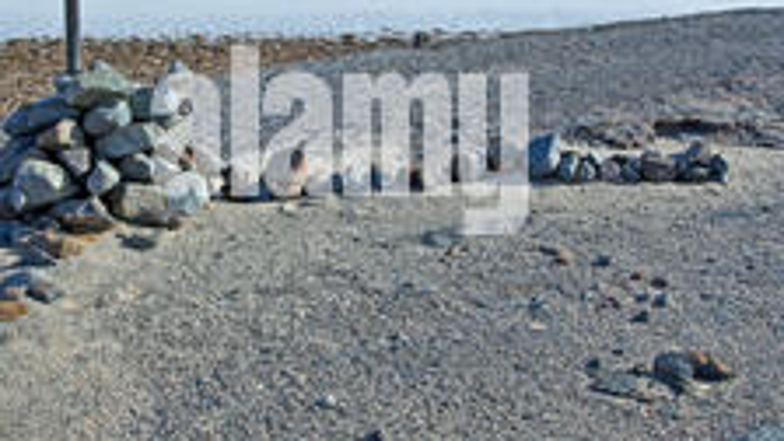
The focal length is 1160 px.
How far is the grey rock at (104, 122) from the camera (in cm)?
620.7
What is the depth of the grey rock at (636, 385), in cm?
410.5
